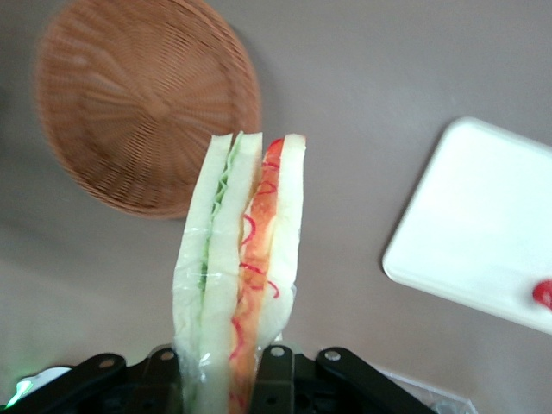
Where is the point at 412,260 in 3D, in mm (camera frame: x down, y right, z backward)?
(80, 217, -539)

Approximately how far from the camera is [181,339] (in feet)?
0.399

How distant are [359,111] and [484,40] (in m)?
0.183

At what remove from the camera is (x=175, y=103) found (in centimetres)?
46.6

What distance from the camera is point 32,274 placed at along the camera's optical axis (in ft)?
1.874

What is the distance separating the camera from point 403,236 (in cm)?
52.7

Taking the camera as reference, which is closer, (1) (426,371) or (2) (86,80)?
(2) (86,80)

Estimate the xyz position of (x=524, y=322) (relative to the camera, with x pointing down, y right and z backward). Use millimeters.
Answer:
(189, 421, -568)

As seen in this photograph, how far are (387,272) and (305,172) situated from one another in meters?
0.214

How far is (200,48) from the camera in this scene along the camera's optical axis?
439 mm

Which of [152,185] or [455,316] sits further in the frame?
[455,316]

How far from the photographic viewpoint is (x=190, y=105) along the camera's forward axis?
1.524ft

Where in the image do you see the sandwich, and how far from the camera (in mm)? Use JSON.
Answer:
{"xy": [246, 268], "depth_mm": 126}

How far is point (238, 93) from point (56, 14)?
26.7 centimetres

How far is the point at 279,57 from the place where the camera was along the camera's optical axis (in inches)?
17.93

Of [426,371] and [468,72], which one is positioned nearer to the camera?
[468,72]

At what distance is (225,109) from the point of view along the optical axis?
0.463 m

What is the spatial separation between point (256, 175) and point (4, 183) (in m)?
0.557
